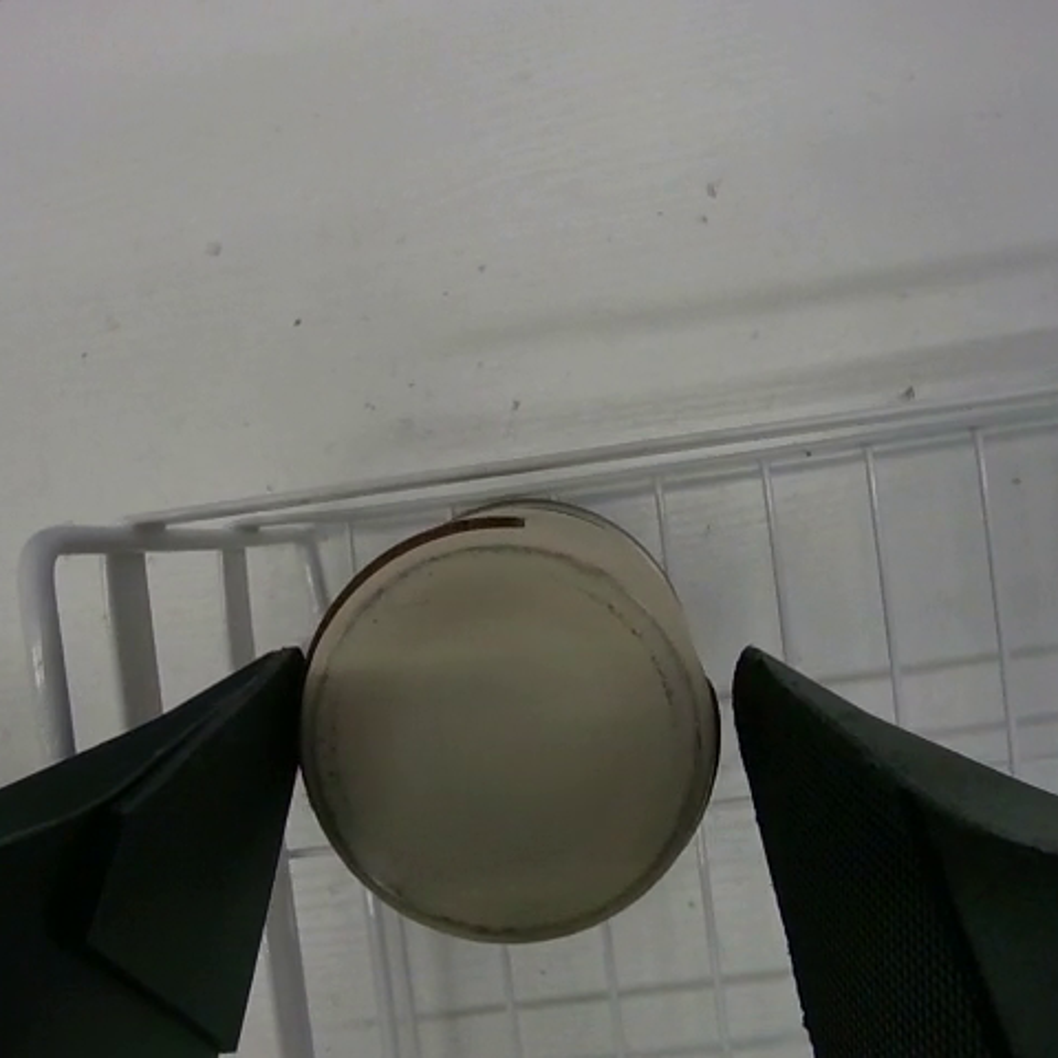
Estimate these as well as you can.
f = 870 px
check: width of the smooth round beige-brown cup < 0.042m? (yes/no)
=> no
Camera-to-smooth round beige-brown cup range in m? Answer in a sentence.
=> Its depth is about 0.129m.
